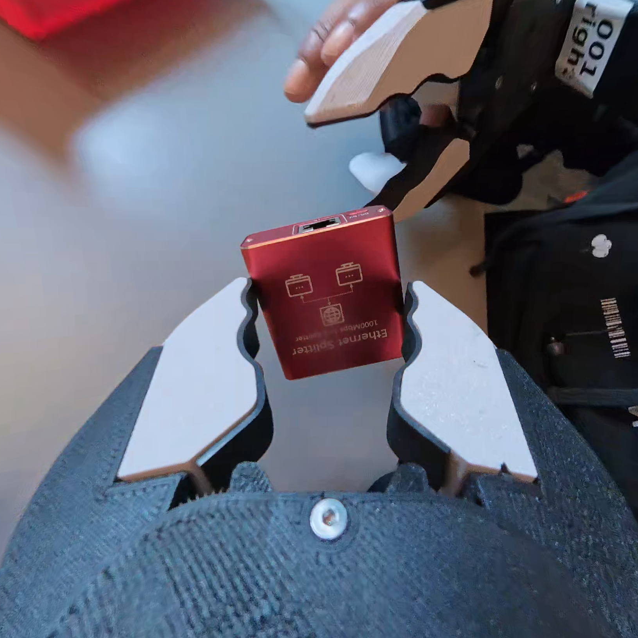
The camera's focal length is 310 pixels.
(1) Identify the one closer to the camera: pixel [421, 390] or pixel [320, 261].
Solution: Looks like pixel [421, 390].
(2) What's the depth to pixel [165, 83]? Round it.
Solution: I'd say 23 cm.
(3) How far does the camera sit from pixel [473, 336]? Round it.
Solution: Depth: 9 cm.
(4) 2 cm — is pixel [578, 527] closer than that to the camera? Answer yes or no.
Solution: No
